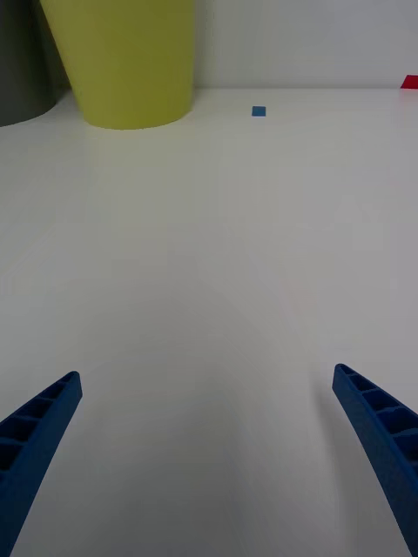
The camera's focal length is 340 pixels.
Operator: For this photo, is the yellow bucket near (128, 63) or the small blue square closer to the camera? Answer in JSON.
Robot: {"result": "yellow bucket"}
